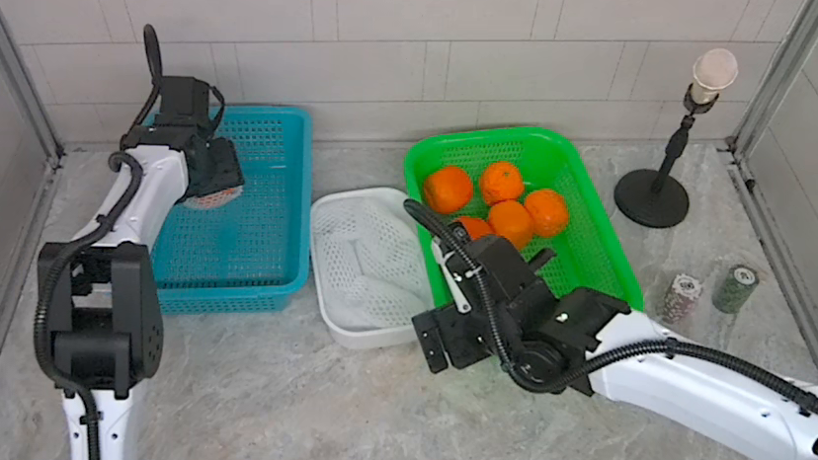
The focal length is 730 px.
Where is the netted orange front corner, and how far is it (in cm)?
(548, 211), 106.1 cm
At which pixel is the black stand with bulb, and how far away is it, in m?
(652, 198), 1.141 m
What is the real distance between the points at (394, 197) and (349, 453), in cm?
38.1
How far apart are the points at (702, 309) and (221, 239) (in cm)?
69.9
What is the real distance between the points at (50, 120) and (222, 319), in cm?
47.6
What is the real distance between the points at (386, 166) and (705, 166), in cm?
52.5
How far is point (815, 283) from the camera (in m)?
1.09
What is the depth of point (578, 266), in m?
1.06
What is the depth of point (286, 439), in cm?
89.8
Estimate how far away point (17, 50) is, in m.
1.10
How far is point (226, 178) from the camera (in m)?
0.98
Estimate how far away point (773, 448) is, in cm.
48.5
